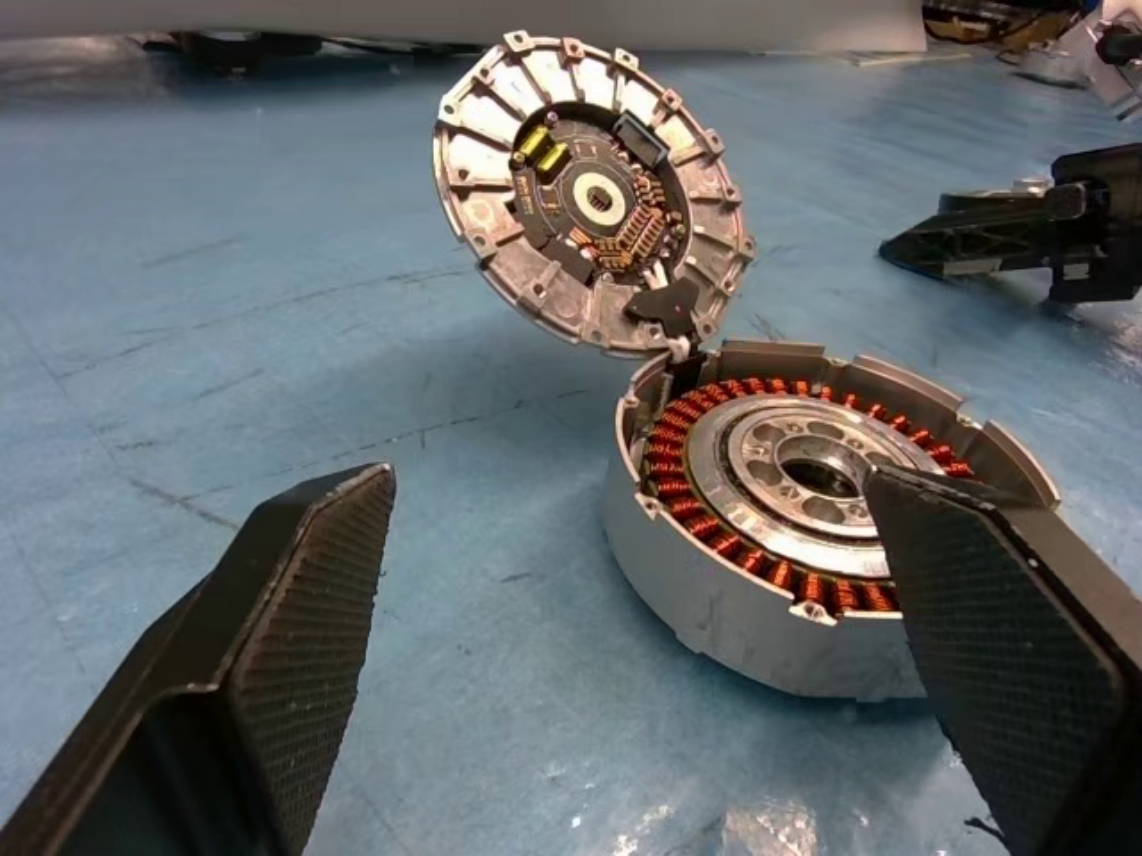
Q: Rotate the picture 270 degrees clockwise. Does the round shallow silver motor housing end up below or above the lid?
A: Above
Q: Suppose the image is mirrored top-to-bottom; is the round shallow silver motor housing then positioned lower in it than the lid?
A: No
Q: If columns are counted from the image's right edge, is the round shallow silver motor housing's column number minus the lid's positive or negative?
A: Negative
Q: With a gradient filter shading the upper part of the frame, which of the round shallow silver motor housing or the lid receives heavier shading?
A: The lid
